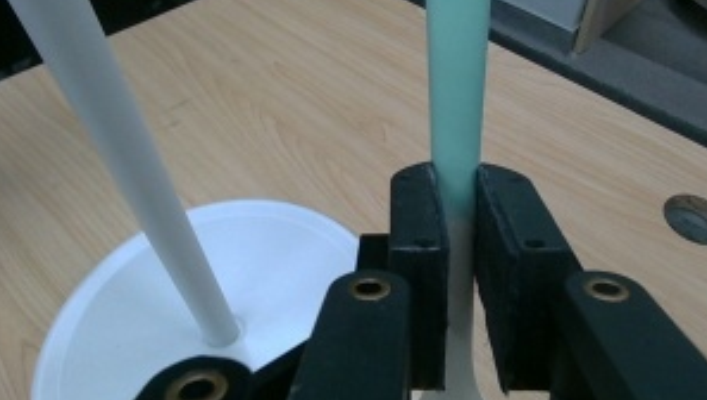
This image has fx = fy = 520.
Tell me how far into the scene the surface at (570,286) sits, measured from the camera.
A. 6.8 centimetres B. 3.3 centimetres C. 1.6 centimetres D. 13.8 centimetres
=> A. 6.8 centimetres
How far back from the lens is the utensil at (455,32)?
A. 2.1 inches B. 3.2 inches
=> B. 3.2 inches
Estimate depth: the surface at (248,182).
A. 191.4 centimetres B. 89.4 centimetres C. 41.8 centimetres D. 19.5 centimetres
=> C. 41.8 centimetres
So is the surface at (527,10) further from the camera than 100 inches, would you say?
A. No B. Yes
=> A. No
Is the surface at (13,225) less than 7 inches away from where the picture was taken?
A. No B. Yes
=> A. No
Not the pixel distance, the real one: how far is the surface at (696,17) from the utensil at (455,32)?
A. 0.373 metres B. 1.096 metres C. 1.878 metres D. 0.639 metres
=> C. 1.878 metres
